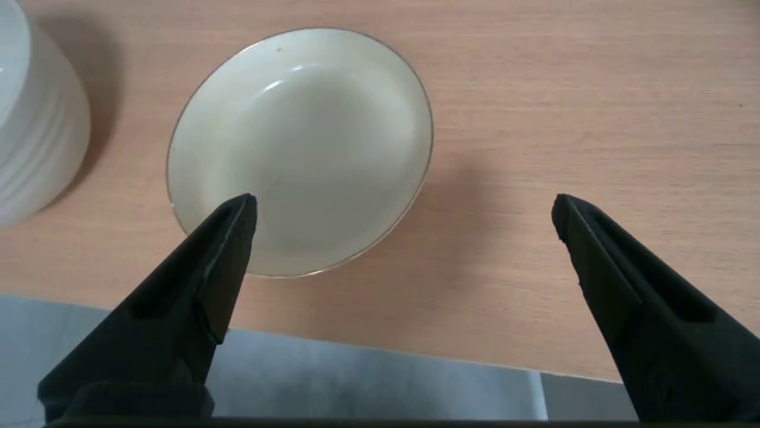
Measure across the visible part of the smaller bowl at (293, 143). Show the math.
Real size ≈ 12.6 cm
Opposite edges: (202, 85), (403, 214)
Apparent size = √((403 - 202)² + (214 - 85)²) = 239 px
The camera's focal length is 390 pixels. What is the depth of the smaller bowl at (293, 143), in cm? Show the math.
Depth = focal length · real size / apparent size = 390 · 12.6 / 239 = 20.6 cm
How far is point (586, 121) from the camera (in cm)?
20.6
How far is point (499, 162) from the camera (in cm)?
20.2
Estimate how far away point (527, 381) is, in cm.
16.7
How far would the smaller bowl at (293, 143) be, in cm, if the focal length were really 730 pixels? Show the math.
Depth = focal length · real size / apparent size = 730 · 12.6 / 239 = 38.5 cm
